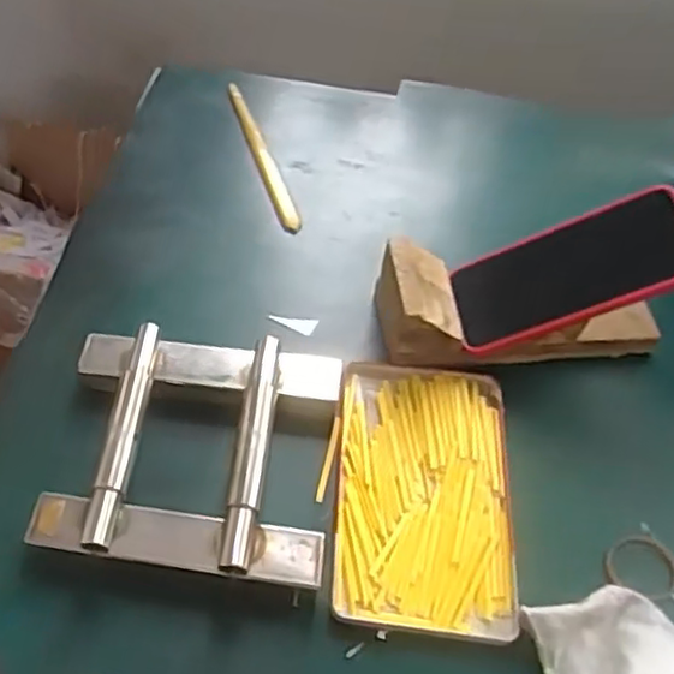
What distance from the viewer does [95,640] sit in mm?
481

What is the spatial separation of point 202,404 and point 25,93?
1.213 meters

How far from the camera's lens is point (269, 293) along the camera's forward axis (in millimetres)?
656

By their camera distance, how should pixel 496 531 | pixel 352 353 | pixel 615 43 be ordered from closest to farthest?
1. pixel 496 531
2. pixel 352 353
3. pixel 615 43

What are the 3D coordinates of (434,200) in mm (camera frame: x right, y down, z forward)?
(81, -122, 734)

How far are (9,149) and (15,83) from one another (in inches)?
15.89

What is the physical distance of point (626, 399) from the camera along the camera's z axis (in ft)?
2.122

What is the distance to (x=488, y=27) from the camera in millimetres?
1576

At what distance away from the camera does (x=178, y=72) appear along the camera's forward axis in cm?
82.7

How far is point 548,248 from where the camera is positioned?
63.4 centimetres

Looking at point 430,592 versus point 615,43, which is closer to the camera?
point 430,592

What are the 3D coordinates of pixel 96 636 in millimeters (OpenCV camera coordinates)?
(-156, 195, 482)

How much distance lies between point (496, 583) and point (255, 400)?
0.196 meters

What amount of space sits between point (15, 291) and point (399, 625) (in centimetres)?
75.1

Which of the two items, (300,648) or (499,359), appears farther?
(499,359)

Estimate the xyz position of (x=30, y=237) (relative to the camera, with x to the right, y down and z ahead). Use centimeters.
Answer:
(-51.2, -16.7, 124.2)

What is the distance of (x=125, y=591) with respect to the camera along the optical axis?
49.3cm

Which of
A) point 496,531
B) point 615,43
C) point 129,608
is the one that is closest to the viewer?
point 129,608

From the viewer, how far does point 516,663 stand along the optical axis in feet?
1.633

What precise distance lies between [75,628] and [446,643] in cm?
23.5

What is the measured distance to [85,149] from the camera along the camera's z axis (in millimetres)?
1188

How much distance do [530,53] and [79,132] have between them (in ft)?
2.888

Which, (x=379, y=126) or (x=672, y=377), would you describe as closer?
(x=672, y=377)
